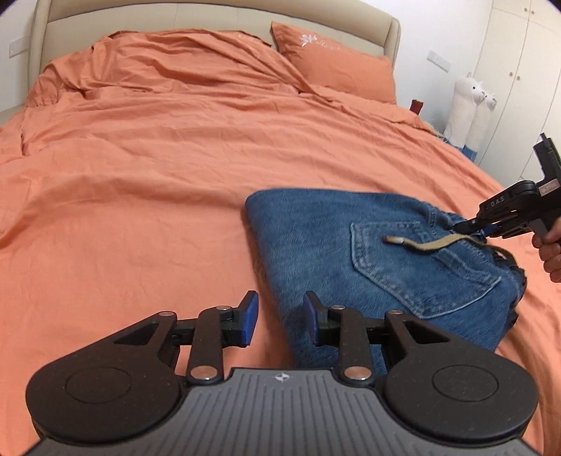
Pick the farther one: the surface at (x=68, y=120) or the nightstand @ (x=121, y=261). I can't spot any nightstand.
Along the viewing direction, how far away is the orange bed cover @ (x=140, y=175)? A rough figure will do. Estimated at 29 centimeters.
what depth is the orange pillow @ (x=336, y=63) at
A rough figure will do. It's roughly 97 centimeters from the lens.
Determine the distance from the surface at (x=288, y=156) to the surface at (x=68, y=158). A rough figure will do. Somewhere around 36 centimeters.
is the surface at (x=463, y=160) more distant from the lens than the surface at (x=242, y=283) Yes
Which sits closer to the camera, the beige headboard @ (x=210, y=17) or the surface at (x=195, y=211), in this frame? Looks like the surface at (x=195, y=211).
